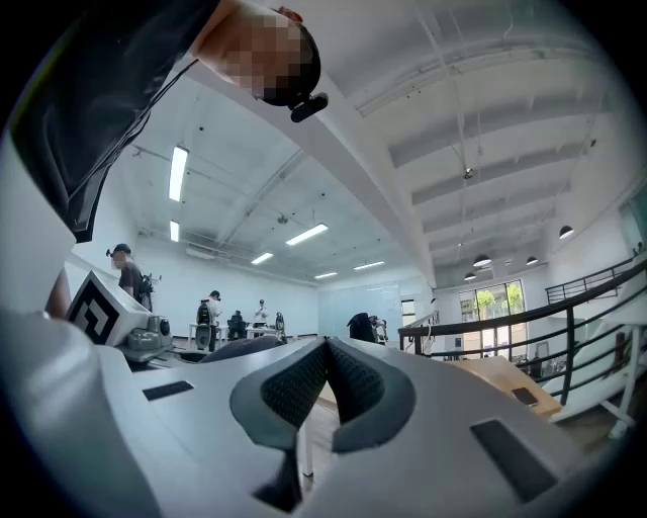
Compute the depth of the point at (x=355, y=173) in camera coordinates.
The estimated depth of the point at (x=355, y=173) from the camera is 1.01 meters.
What's the distance from my viewpoint to the point at (x=266, y=179)?
The point at (x=266, y=179) is at a depth of 2.28 meters.
Is the point at (x=425, y=137) more in the foreground than the point at (x=437, y=179)?
Yes
The point at (x=448, y=185) or the point at (x=421, y=135), which one's closer?
Between the point at (x=421, y=135) and the point at (x=448, y=185), the one that comes first in depth is the point at (x=421, y=135).
How far is it from the point at (x=291, y=205) over to the point at (x=448, y=185)?
The segment joining the point at (x=291, y=205) and the point at (x=448, y=185) has a length of 3.44 meters.
Distance from the point at (x=425, y=137) to the point at (x=355, y=173)?
A string stretched from the point at (x=355, y=173) to the point at (x=425, y=137) would measure 1.92 meters.
camera to the point at (x=291, y=205) distance pls
Measured from the camera, the point at (x=291, y=205) is 3.17 meters away.
